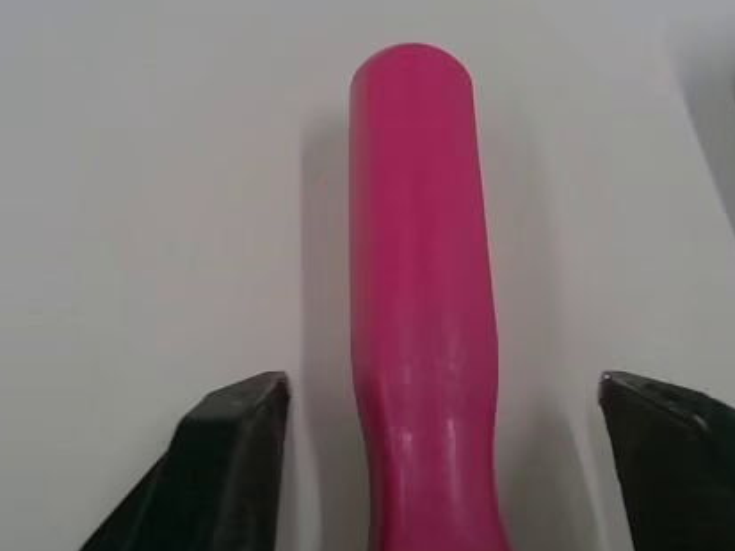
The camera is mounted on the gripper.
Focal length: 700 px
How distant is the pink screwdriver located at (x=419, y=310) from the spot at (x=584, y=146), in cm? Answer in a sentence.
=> The Euclidean distance from the spot at (x=584, y=146) to the pink screwdriver located at (x=419, y=310) measures 6.3 centimetres.
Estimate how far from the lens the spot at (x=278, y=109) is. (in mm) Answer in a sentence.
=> Seen from the camera, the spot at (x=278, y=109) lies at a depth of 132 millimetres.
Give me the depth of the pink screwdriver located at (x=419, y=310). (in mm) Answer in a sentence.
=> The distance between the lens and the pink screwdriver located at (x=419, y=310) is 93 millimetres.
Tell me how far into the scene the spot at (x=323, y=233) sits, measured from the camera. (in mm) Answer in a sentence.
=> The spot at (x=323, y=233) has a depth from the camera of 120 millimetres.
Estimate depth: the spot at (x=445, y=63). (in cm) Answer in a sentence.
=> The estimated depth of the spot at (x=445, y=63) from the camera is 11.4 centimetres.
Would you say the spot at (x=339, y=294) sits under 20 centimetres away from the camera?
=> Yes
